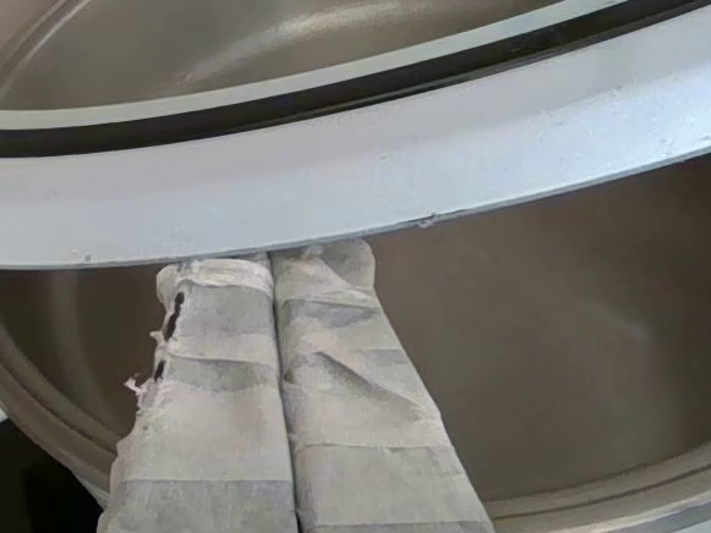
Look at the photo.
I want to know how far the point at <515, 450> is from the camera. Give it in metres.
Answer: 0.278 metres
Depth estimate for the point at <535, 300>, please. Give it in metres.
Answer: 0.322 metres
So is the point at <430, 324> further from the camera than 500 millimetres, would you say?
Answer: nope
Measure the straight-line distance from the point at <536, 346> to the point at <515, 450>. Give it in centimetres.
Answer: 4.7 centimetres
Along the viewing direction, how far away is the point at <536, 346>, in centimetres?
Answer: 31.0 centimetres
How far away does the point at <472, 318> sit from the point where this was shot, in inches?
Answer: 12.4 inches
